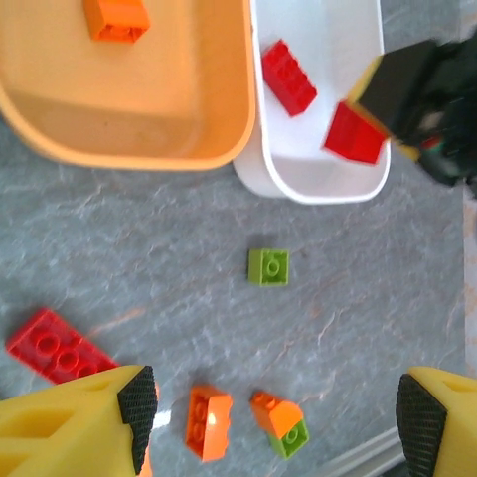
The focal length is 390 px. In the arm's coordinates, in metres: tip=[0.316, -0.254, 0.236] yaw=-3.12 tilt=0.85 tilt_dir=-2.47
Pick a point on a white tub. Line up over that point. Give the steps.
White tub: pixel (332, 35)
Spot straight below the gripper: (59, 298)
Error right in the picture ≈ 0.262 m
Error up in the picture ≈ 0.259 m
Picture right, in the arm's axes = (cos(yaw), sin(yaw)) = (cos(-3.12), sin(-3.12)) = (-1.000, -0.022)
Picture up, in the arm's axes = (-sin(yaw), cos(yaw)) = (0.022, -1.000)
Move = error right × picture right + error up × picture up = 0.262 × (-1.000, -0.022) + 0.259 × (0.022, -1.000) = (-0.256, -0.265) m
Goal = tip + move = (0.316, -0.254) + (-0.256, -0.265) = (0.060, -0.519) m
Length of the move = √((-0.256)² + (-0.265)²) = 0.368 m
Already lined up (within 0.02 m)? 0.368 ≥ 0.02, so no
